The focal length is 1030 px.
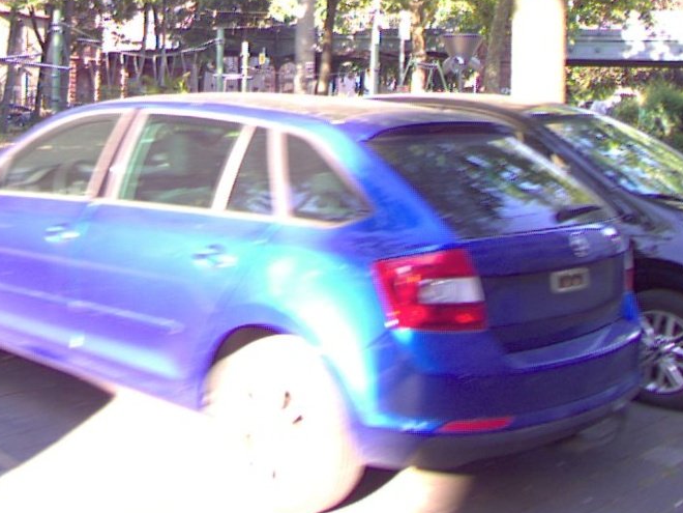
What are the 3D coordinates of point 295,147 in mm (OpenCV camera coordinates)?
(-172, -389, 3860)

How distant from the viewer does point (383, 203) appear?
365 cm

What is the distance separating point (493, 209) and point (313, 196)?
0.62 metres

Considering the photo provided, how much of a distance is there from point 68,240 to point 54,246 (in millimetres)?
95

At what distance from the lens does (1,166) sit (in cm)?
491

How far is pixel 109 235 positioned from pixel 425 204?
1432 millimetres

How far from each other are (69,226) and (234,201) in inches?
36.5

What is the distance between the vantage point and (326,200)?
374cm

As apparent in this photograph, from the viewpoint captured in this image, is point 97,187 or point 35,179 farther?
point 35,179

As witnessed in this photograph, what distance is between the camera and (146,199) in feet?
14.0

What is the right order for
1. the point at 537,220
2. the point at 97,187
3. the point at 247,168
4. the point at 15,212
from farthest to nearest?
1. the point at 15,212
2. the point at 97,187
3. the point at 247,168
4. the point at 537,220

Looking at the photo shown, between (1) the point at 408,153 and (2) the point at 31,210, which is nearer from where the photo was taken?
(1) the point at 408,153

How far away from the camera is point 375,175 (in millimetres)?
3684

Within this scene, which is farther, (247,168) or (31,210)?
(31,210)

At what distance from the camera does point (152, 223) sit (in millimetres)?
4167

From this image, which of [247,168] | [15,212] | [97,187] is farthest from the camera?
[15,212]

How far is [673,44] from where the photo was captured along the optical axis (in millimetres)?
66707

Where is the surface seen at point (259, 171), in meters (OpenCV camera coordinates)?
(-0.32, -0.31, 4.02)

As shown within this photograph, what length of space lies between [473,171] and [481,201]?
0.89 feet

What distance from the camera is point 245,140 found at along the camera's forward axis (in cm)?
402

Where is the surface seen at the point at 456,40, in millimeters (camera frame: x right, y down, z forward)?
(3069, -5631, 28552)

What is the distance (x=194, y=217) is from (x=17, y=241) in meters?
1.17

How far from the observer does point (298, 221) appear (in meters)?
3.78
